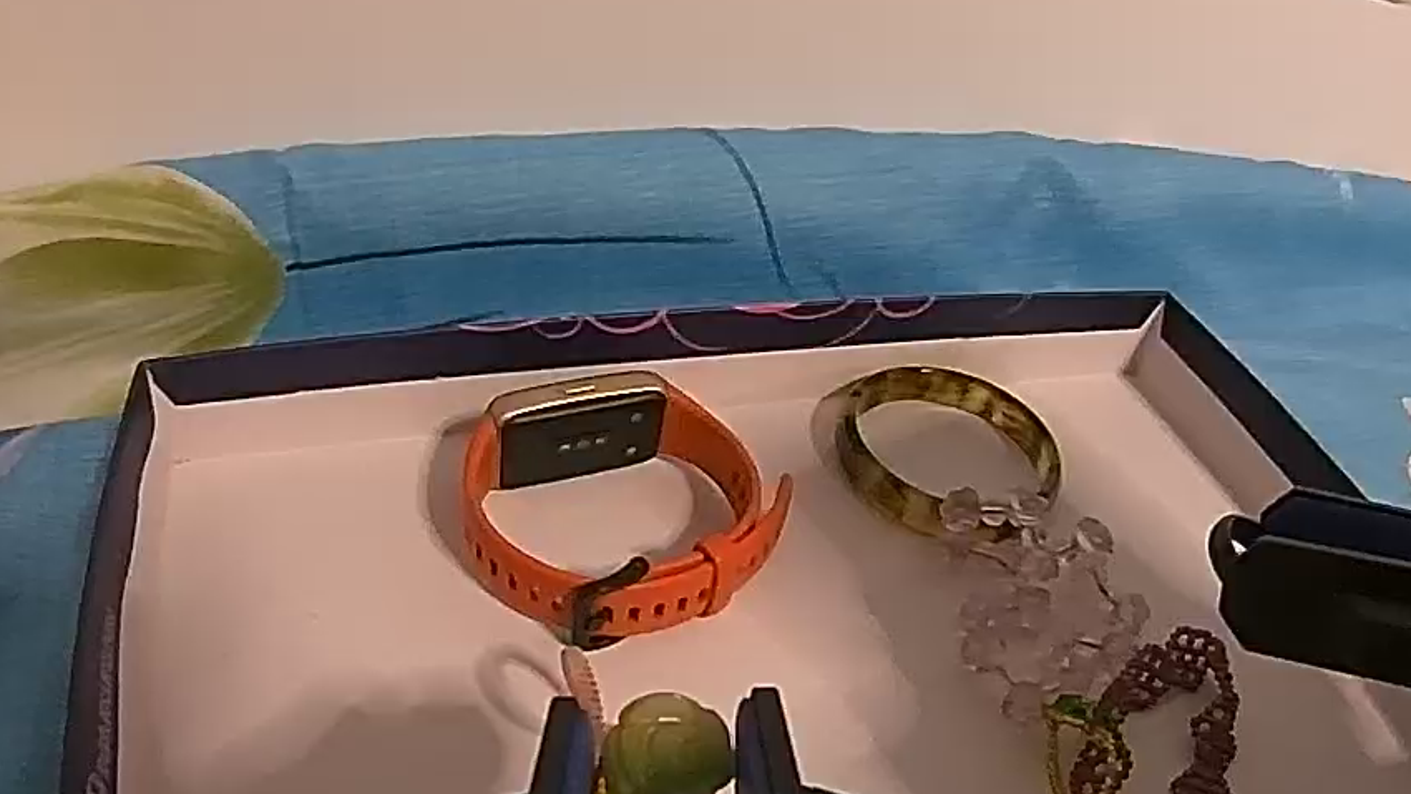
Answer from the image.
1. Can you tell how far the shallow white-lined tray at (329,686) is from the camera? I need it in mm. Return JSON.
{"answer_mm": 191}
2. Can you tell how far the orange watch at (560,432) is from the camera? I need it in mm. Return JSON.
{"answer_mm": 232}
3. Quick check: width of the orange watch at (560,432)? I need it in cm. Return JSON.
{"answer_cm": 6.7}
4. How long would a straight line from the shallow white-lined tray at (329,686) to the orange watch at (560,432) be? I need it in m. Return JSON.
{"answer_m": 0.078}
